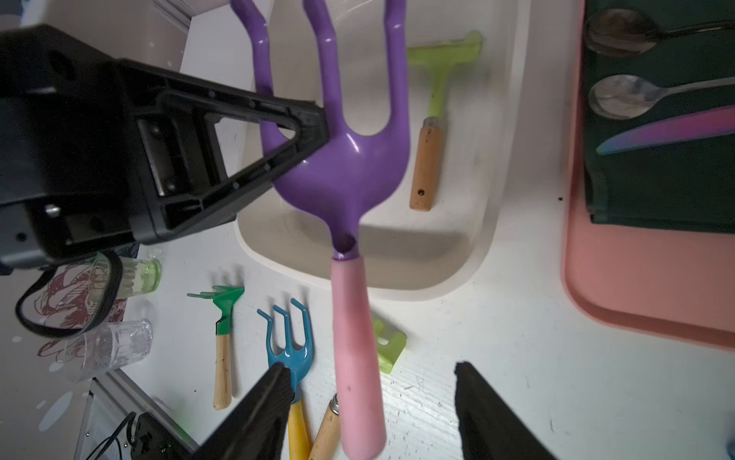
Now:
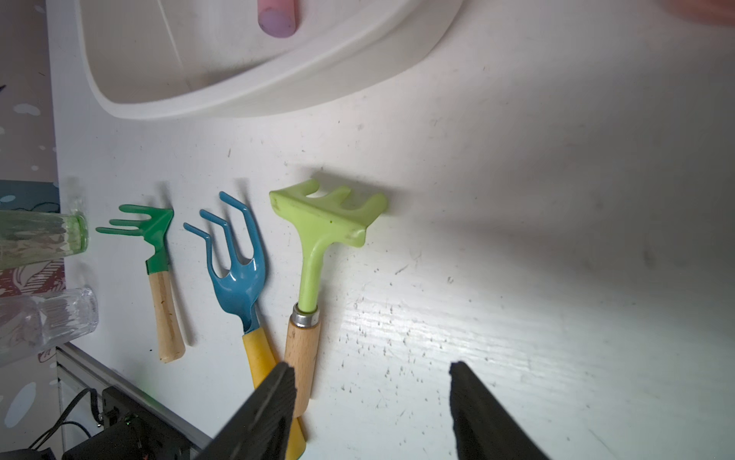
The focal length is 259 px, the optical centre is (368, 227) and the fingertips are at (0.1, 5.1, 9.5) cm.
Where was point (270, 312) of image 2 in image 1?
[308, 390]
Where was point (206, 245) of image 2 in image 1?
[268, 325]
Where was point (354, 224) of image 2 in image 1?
[384, 358]
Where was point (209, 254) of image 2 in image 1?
[269, 333]
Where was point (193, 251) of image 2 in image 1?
[253, 323]
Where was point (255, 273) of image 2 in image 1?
[304, 358]
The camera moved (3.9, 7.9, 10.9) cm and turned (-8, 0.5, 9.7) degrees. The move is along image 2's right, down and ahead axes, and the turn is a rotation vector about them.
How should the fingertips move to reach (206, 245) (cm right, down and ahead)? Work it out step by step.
Same point in image 1: (268, 325)
Lens distortion: small
Without the rotation = (268, 325) rotated by (8, -0.5, -9.7) degrees = (284, 301)
Parallax in x = 284 - 206 = 78 px
Pixels from centre = 284 - 368 = -84 px
Depth = (focal length × move right - pixels from centre × move ahead) / parallax = (259 × 3.9 - (-84) × 10.9) / 78 = (1010.1 - (-915.6)) / 78 = 1925.7 / 78 = 24.7 cm
Right of the camera = (x - centre x) × depth / focal length = (206 - 368) × 24.7 / 259 = -15.4 cm
Down from the camera = (y - centre y) × depth / focal length = (245 - 227) × 24.7 / 259 = 1.7 cm
From the fingertips = (right, down, depth) - fingertips = (-15.4, 1.7, 24.7) - (0.1, 5.1, 9.5) = (-15.5, -3.4, 15.2) cm
If I closed now, would that point be between the fingertips? no
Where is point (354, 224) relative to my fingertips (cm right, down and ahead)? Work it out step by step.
Same point in image 1: (384, 358)
Lens distortion: small, but non-square pixels can throw off triangulation
Depth ≈ 14.9 cm
Right of the camera = (x - centre x) × depth / focal length = (354 - 368) × 14.9 / 259 = -0.8 cm
Down from the camera = (y - centre y) × depth / focal length = (224 - 227) × 14.9 / 259 = -0.2 cm
From the fingertips = (right, down, depth) - fingertips = (-0.8, -0.2, 14.9) - (0.1, 5.1, 9.5) = (-0.9, -5.3, 5.4) cm
If I closed now, would that point be between the fingertips? no
